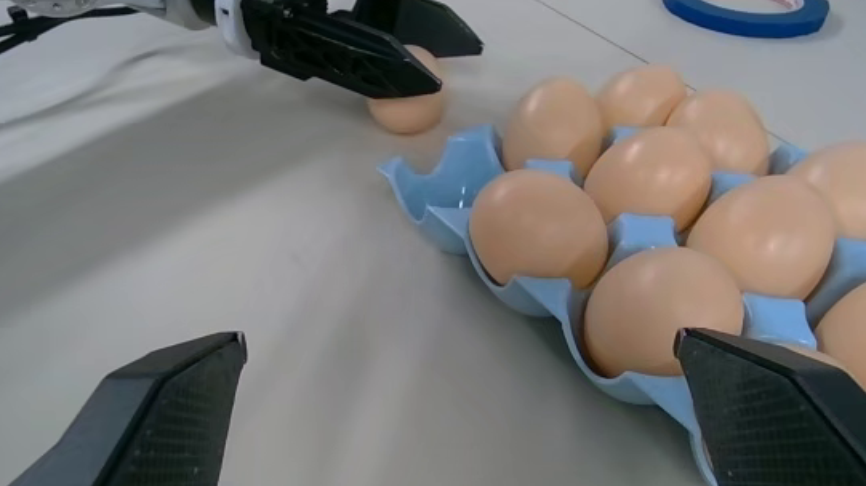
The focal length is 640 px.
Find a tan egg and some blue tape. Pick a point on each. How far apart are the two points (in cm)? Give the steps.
Tan egg: pixel (658, 293), depth ≈ 17.7 cm
Blue tape: pixel (809, 7), depth ≈ 43.8 cm
Gap in the image plane ≈ 28.6 cm
Depth gap = 43.8 - 17.7 = 26.1 cm
Straight-line distance = √(gap in the image plane² + depth gap²) = √(28.6² + 26.1²) = 38.7 cm
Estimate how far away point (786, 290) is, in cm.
19.2
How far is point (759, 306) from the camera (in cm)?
18.1
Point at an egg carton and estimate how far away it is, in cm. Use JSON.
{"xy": [463, 170], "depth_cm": 26.2}
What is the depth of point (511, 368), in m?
0.21
